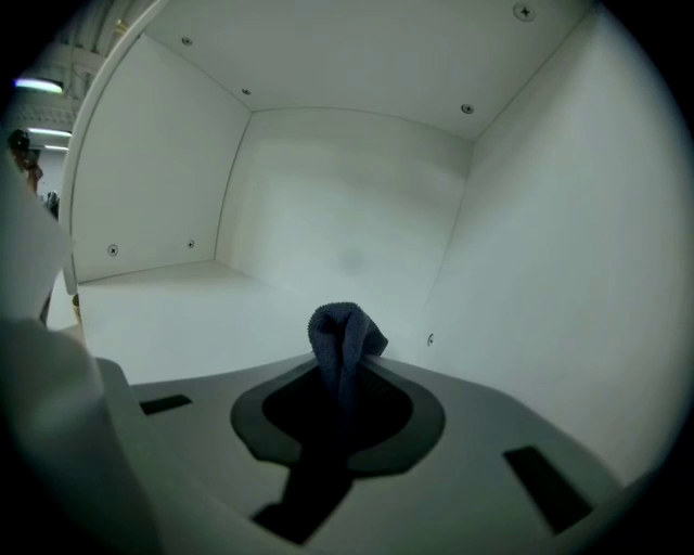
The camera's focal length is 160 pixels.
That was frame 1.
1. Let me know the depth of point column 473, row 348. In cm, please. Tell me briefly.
Point column 473, row 348 sits about 10 cm away.
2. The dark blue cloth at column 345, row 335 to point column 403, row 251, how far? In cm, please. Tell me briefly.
Close to 15 cm.
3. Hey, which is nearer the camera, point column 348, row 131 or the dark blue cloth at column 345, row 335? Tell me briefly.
The dark blue cloth at column 345, row 335, by the look of it.
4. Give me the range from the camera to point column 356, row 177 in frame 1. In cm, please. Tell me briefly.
It's 20 cm away.
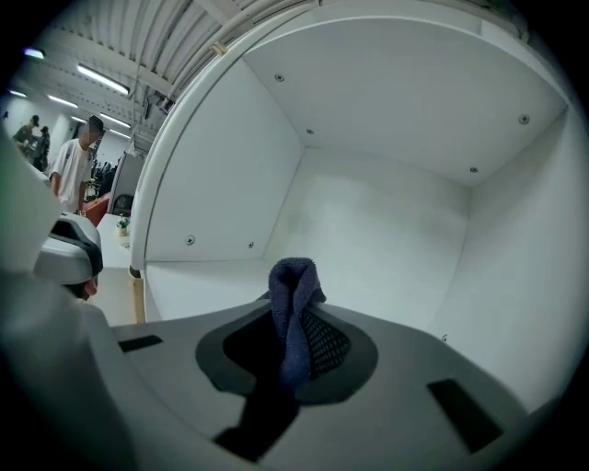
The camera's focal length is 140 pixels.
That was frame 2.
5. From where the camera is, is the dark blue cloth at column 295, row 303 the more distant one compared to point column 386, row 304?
no
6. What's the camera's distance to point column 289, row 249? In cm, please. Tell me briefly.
31 cm from the camera.
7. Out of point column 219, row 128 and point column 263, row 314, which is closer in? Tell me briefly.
Point column 263, row 314.
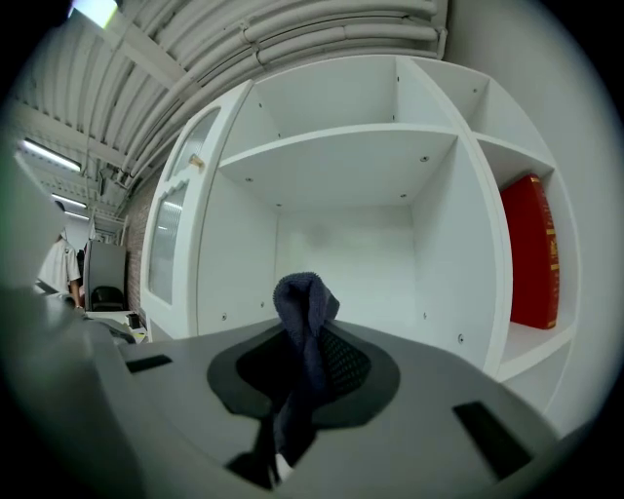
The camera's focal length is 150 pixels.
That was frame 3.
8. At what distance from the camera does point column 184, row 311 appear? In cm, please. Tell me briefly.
Somewhere near 18 cm.
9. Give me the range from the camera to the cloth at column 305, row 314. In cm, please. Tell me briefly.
9 cm or so.
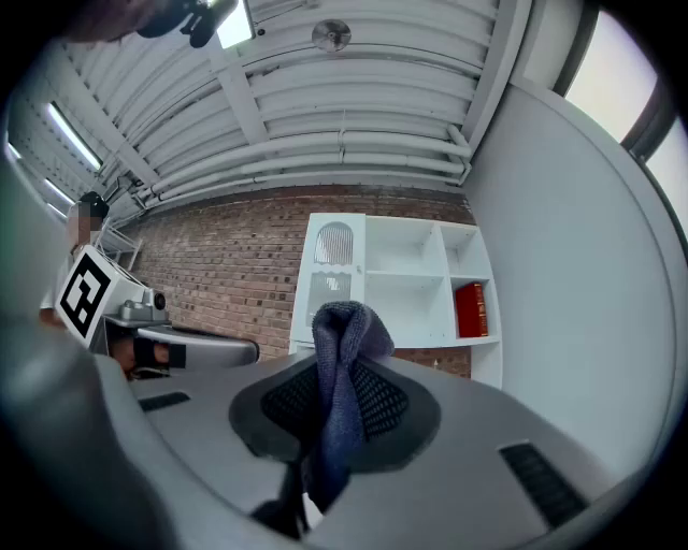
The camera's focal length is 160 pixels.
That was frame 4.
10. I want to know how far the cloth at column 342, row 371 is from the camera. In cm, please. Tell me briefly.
I'd say 9 cm.
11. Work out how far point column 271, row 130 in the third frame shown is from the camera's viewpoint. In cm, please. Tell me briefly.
Close to 39 cm.
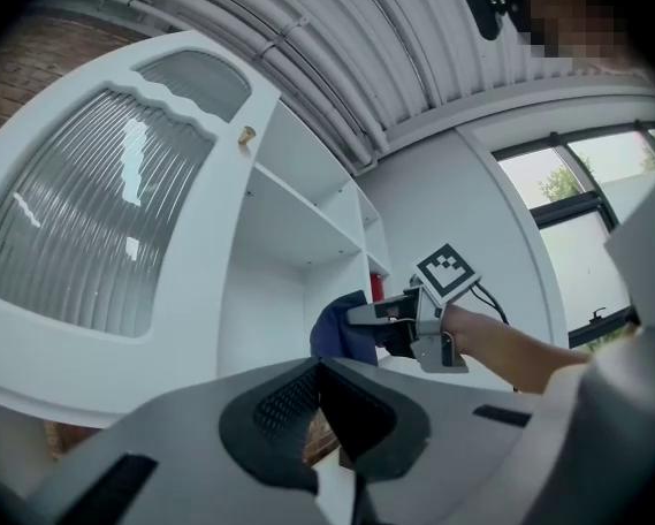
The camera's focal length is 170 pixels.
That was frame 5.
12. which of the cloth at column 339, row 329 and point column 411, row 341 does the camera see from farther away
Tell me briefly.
The cloth at column 339, row 329 is deeper.
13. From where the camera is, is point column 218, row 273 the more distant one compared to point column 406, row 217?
no
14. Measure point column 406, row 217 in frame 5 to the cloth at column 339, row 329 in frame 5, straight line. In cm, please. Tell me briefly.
Roughly 109 cm.
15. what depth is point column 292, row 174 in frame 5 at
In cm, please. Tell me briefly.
About 61 cm from the camera.
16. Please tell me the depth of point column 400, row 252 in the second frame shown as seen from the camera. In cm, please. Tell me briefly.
21 cm or so.
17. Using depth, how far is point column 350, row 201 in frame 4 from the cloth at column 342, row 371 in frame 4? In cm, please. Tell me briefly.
I get 137 cm.
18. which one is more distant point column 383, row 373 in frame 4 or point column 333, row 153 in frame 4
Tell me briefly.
Point column 333, row 153 in frame 4 is deeper.
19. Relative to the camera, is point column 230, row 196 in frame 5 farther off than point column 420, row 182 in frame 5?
no
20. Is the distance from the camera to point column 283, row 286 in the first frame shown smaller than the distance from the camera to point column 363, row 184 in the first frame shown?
no
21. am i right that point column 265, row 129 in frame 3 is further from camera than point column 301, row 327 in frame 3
yes
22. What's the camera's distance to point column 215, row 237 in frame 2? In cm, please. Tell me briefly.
Close to 21 cm.
